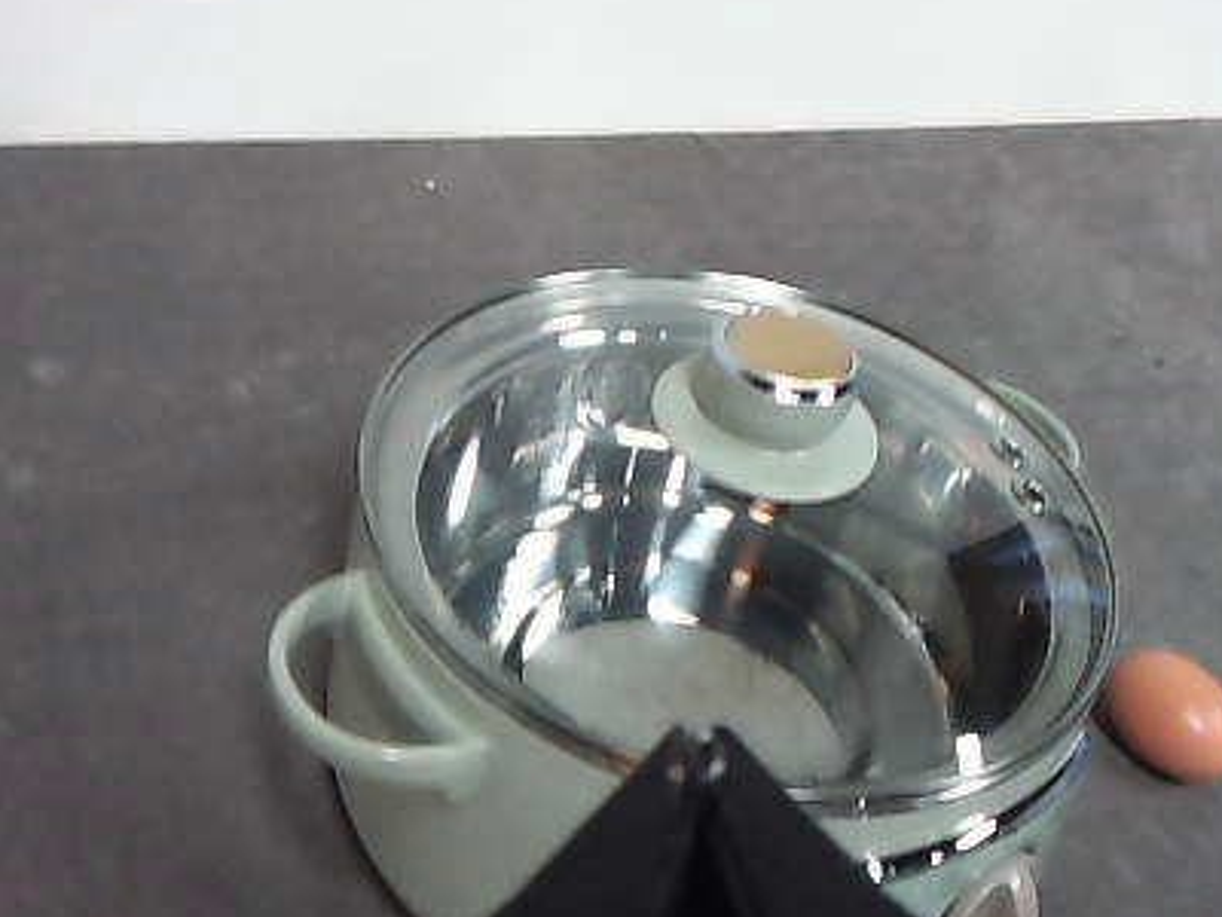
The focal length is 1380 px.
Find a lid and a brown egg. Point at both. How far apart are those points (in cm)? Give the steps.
Lid: at (746, 570), depth ≈ 52.6 cm
Brown egg: at (1174, 713), depth ≈ 55.7 cm
Gap in the image plane ≈ 18.2 cm
Depth gap = 55.7 - 52.6 = 3.1 cm
Total distance = √(gap in the image plane² + depth gap²) = √(18.2² + 3.1²) = 18.5 cm
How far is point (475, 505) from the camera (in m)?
0.461
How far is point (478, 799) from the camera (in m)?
0.370
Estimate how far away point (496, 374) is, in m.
0.465
